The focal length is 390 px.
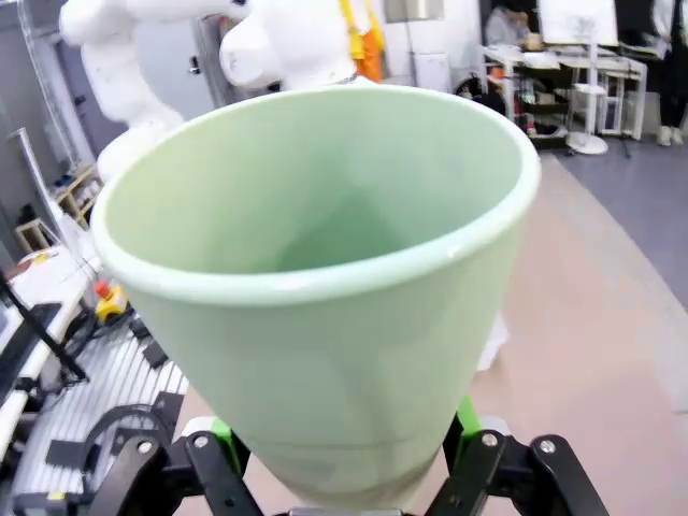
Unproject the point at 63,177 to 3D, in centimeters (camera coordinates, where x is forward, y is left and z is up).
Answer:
(254.7, 229.7, 75.5)

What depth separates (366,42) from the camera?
9.462ft

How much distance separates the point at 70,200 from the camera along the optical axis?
7.898 feet

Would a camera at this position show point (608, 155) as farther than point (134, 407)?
Yes

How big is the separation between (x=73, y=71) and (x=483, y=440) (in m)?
4.922

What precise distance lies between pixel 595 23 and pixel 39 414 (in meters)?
3.349

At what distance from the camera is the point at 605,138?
2.506 metres

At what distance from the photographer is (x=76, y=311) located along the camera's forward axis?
2.831ft

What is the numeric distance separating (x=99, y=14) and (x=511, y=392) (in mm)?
847

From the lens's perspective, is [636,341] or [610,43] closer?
[636,341]

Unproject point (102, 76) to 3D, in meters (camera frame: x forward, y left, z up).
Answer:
(0.585, 0.468, 0.374)

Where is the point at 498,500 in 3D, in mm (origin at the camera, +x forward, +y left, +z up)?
(305, -145, -217)

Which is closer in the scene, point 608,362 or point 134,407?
point 608,362

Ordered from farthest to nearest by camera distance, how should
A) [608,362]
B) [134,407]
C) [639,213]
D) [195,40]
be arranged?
[195,40], [639,213], [134,407], [608,362]

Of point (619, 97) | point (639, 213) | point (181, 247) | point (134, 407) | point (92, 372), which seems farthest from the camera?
point (619, 97)

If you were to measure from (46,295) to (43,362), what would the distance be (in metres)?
0.302

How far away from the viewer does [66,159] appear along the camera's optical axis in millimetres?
2658

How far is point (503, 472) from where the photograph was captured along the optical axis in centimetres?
8.4

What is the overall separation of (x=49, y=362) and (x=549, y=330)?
1023 millimetres

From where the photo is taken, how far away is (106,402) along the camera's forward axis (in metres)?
0.661

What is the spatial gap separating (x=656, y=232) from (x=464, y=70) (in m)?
2.533

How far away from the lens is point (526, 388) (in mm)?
387

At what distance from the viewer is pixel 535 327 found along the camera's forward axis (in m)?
0.446
